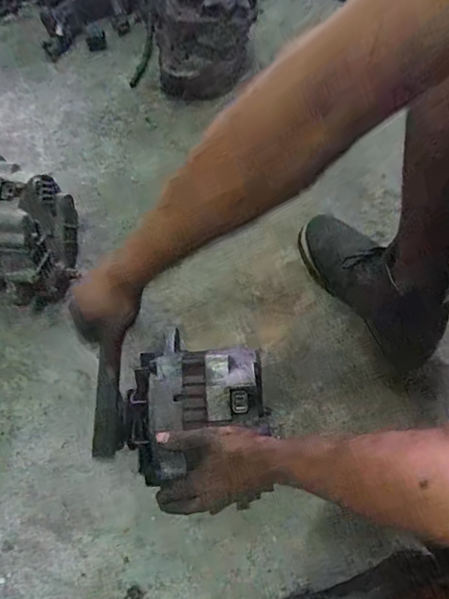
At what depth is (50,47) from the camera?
3.515ft

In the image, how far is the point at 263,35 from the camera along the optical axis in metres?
1.108

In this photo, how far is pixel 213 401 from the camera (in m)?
0.454

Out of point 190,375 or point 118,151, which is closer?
point 190,375

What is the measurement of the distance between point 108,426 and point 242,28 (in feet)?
2.683

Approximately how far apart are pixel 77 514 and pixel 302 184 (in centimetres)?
51.7

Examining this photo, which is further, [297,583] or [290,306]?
[290,306]

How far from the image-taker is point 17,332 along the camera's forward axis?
705mm

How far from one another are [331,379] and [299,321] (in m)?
0.110

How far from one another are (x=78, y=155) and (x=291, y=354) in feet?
1.929

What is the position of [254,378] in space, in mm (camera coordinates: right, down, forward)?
(34, 97, 475)

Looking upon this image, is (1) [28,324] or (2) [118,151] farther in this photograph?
(2) [118,151]

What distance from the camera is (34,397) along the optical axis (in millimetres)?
646

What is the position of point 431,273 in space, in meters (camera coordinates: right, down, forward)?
(0.285, -0.027, 0.597)

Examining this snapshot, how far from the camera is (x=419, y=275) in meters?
0.599

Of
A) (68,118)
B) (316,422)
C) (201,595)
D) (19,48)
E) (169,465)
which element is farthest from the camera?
(19,48)

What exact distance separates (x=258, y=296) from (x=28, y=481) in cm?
47.0

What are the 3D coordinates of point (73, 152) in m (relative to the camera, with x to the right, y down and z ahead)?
(-0.303, -0.276, 0.909)

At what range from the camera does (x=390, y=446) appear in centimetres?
28.9

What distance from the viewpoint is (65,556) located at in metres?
0.520

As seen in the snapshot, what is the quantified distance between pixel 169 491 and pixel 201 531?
142mm

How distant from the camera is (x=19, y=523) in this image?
54.2cm

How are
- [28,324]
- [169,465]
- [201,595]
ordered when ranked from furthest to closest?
[28,324] > [201,595] > [169,465]
